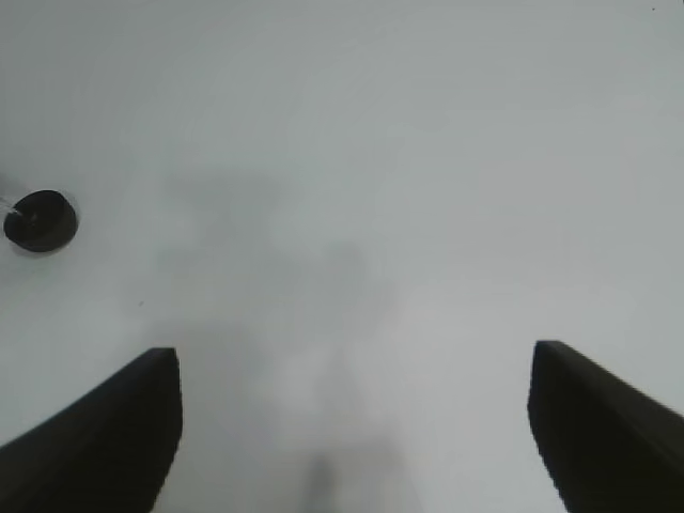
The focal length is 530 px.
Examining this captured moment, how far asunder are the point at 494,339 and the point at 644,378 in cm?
9.1

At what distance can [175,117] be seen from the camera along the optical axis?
45.8cm

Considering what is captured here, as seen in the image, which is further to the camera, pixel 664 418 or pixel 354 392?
pixel 354 392

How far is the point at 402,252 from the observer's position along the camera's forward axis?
38.3cm

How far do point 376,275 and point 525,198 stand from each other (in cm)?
12.8

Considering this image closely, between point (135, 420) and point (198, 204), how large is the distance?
12.95 inches

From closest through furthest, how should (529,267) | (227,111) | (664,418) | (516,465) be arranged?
(664,418)
(516,465)
(529,267)
(227,111)

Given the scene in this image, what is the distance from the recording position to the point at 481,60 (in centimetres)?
47.6

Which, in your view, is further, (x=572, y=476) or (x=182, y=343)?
(x=182, y=343)

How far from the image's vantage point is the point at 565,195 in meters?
0.401

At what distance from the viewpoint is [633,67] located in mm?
462

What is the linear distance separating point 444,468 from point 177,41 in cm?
43.0

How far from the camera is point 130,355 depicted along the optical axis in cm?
35.5

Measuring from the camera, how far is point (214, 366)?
34.9 cm

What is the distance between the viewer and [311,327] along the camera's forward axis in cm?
35.8

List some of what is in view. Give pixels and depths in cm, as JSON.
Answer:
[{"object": "teacup", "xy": [41, 221], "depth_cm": 38.7}]

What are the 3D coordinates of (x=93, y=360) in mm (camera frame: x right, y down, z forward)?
(-163, 81, 355)

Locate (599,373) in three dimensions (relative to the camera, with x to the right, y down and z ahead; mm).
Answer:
(46, 24, 97)
